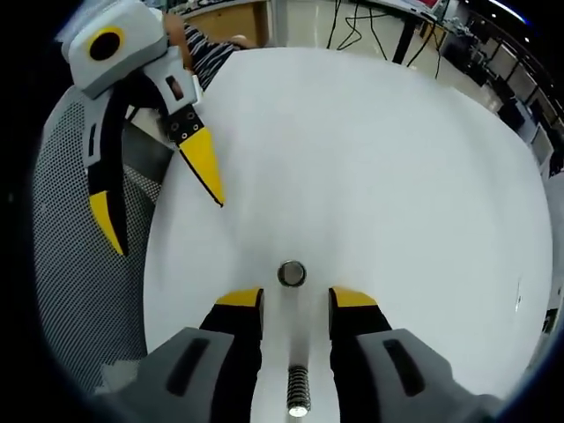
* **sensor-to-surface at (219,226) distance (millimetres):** 159
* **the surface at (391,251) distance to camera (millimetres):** 145
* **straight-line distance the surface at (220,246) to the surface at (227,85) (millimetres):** 237
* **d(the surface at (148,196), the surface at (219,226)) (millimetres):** 108
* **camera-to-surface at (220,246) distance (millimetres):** 153
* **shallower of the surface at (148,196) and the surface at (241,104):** surface at (148,196)
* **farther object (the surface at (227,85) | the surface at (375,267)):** surface at (227,85)
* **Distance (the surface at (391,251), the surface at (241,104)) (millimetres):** 242
